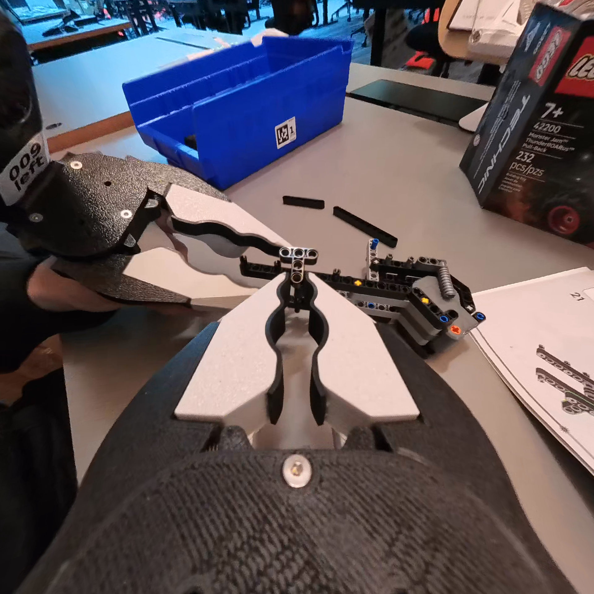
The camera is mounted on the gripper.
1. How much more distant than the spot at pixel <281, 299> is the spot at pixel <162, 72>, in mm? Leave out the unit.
279
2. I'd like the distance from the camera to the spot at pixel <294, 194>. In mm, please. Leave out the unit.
331
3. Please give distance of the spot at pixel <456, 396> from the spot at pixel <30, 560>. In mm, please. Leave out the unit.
258
